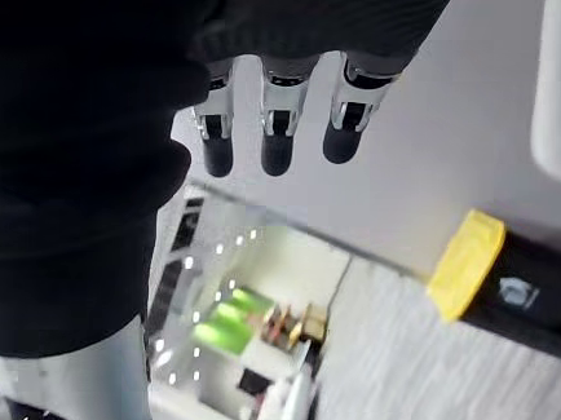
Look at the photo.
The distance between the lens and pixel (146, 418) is 2.6 inches.
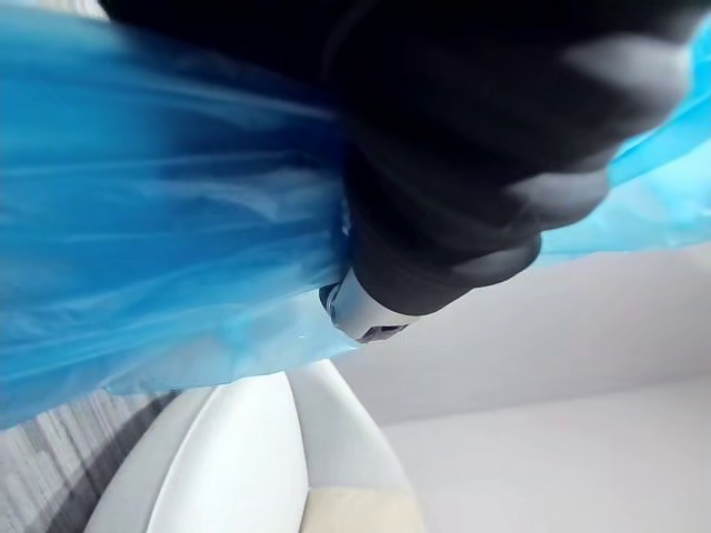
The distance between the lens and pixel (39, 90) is 2.3 inches.
